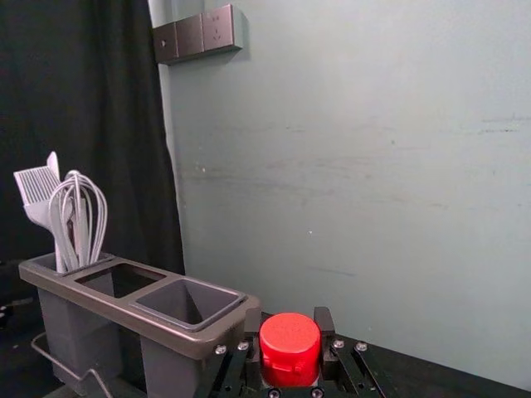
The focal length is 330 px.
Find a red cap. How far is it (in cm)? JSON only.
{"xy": [289, 343], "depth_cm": 13.6}
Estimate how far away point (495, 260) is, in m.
0.583
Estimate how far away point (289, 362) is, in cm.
13.2
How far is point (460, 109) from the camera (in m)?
0.566
